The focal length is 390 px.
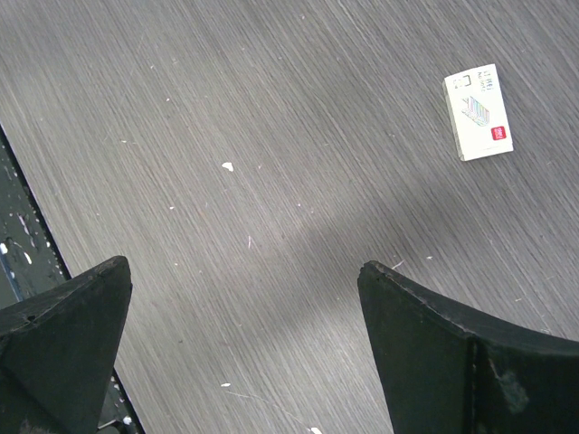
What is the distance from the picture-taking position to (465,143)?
27.4cm

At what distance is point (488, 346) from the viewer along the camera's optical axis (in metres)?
0.07

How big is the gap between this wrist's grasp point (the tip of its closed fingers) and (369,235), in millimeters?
173

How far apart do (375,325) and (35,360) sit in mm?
100

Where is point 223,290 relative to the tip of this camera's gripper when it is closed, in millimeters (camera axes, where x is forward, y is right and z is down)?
(178, -38, 42)

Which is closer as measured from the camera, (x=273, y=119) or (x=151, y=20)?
(x=273, y=119)

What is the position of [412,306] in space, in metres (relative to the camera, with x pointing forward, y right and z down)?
(0.105, 0.032, 0.023)

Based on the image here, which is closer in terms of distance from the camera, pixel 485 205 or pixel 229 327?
pixel 485 205

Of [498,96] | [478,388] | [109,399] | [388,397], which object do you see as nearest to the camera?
[478,388]

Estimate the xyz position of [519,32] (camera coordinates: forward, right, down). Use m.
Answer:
(0.281, 0.155, -0.126)

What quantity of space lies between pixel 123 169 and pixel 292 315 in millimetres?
199

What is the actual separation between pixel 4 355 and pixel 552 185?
0.31 meters

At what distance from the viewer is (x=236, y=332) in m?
0.32

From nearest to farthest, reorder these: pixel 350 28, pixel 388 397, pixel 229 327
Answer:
pixel 388 397, pixel 350 28, pixel 229 327

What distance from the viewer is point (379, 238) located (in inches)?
11.86

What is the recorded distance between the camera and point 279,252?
1.039 feet

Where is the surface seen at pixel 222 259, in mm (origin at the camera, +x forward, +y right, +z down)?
(326, -57, 36)

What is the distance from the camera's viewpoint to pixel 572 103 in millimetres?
276

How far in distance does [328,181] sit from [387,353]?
19.8cm

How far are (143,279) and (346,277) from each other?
17.9 centimetres

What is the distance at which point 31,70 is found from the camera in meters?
0.37

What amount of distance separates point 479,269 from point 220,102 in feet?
0.78

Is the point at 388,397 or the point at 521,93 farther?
the point at 521,93

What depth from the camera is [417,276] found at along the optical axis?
296 millimetres

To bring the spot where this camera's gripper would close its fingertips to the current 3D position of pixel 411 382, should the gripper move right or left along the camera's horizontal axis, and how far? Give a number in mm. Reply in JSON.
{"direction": "right", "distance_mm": 49}

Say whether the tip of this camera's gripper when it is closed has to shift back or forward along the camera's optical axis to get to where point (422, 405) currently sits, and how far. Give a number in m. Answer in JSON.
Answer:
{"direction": "back", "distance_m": 0.049}

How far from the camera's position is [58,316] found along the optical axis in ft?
0.29
